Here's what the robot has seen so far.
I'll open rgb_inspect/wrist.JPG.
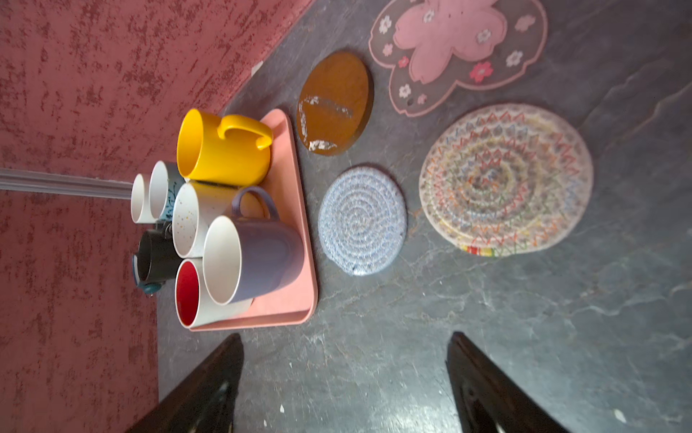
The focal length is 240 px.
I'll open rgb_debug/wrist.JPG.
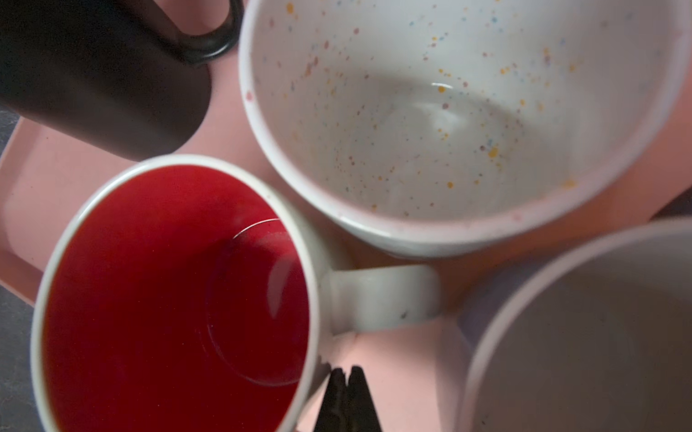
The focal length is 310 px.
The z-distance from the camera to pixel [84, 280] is 9.5 cm.
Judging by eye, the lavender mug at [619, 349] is 12.3 cm from the camera.
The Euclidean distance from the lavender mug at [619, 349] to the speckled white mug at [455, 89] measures 12.1 cm.
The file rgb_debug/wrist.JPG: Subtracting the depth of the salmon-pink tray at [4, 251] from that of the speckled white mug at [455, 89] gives -5.3 cm.
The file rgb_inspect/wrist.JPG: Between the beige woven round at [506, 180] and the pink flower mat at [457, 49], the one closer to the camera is the beige woven round.
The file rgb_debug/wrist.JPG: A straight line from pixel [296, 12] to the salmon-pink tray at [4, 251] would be 24.9 cm long.
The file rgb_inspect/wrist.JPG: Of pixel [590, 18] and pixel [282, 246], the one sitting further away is pixel [282, 246].
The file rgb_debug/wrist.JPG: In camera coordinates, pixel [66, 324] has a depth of 9.1 cm.
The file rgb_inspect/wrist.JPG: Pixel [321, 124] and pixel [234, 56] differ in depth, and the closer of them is pixel [321, 124].
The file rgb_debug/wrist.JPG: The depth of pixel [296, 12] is 8.5 cm.
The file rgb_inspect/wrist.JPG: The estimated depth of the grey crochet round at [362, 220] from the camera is 24.8 cm.
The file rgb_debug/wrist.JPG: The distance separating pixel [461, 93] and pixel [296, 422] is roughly 13.8 cm.
